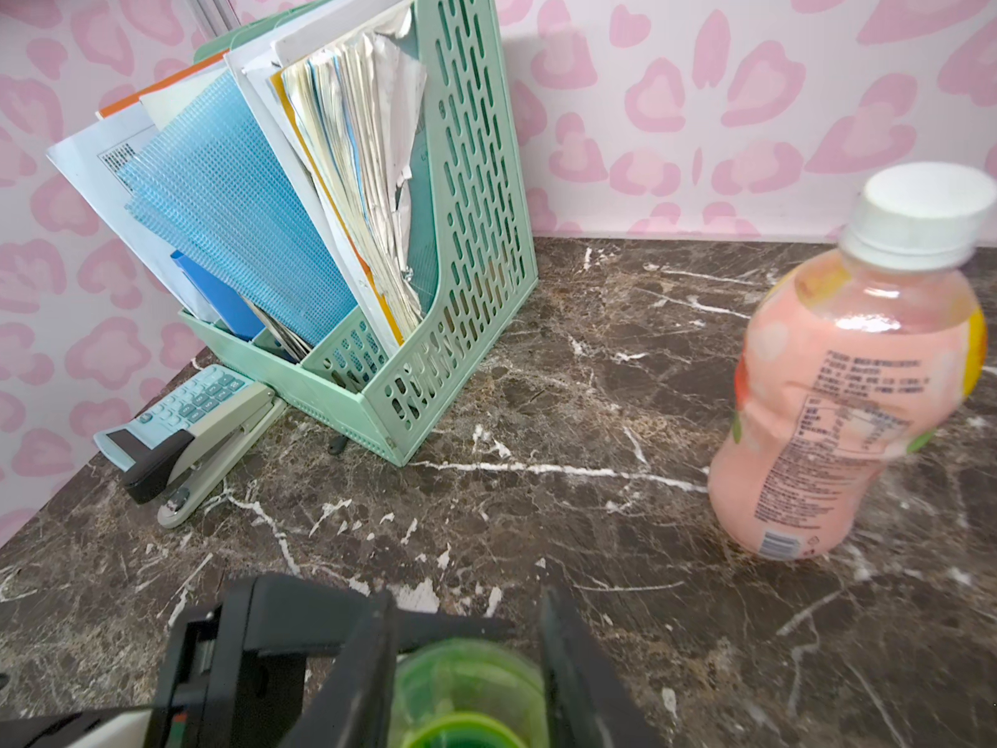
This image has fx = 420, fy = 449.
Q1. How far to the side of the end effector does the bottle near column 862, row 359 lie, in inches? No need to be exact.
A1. 5 in right.

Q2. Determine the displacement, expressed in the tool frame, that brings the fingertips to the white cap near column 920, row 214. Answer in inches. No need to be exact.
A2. 5 in right / 3 in up / 3 in forward.

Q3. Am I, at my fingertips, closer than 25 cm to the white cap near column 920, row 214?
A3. Yes.

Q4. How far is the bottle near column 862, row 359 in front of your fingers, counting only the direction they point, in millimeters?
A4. 68 mm.

